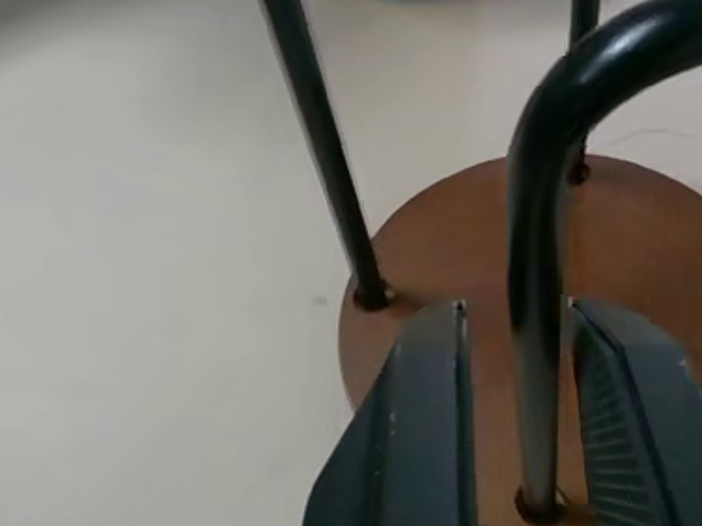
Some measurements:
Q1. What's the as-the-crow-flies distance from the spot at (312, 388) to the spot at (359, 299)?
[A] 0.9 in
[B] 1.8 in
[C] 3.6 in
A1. [A] 0.9 in

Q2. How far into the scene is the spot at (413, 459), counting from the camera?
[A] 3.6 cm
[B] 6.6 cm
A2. [B] 6.6 cm

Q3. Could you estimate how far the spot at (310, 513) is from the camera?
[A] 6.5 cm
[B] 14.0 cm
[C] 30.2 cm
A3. [A] 6.5 cm

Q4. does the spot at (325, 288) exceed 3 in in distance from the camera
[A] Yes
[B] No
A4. [A] Yes

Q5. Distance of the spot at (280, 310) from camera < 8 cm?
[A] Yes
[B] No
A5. [B] No

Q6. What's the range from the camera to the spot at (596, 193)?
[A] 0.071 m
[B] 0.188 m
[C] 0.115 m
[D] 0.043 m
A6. [B] 0.188 m

